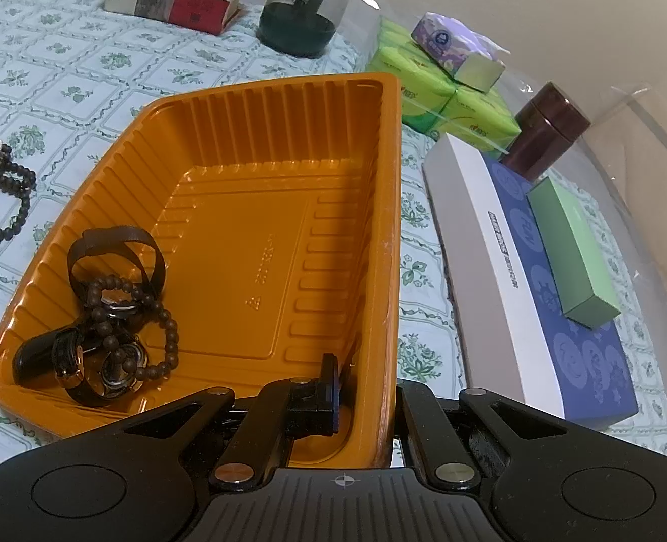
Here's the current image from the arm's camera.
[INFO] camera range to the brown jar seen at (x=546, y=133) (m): 0.510
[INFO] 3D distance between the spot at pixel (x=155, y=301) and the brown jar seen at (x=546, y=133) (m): 0.595
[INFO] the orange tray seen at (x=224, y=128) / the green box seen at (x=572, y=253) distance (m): 0.358
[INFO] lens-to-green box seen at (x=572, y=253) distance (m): 0.344
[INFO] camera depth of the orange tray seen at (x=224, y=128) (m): 0.266
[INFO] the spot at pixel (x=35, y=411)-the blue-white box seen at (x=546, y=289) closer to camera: spot at pixel (x=35, y=411)
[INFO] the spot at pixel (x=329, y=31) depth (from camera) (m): 0.483
